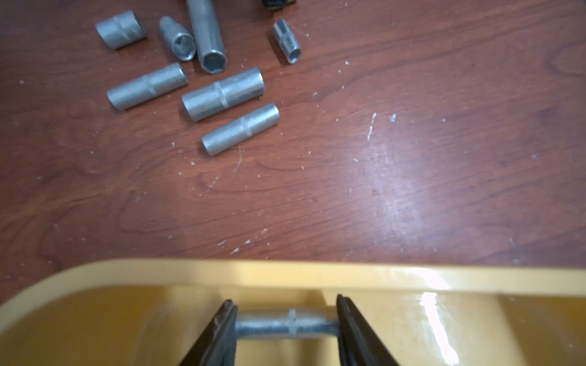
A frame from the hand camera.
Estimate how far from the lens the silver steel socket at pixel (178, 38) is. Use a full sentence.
The distance between the lens and the silver steel socket at pixel (178, 38) is 13.0cm.
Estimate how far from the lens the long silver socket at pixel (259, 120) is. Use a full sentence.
The distance between the lens and the long silver socket at pixel (259, 120) is 12.2cm.
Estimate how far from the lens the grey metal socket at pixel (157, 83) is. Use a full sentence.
The distance between the lens and the grey metal socket at pixel (157, 83) is 12.6cm.
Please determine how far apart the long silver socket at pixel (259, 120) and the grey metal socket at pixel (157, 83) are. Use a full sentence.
The grey metal socket at pixel (157, 83) lies at a distance from the long silver socket at pixel (259, 120) of about 6.7cm.
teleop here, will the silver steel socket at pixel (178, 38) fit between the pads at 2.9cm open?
Yep
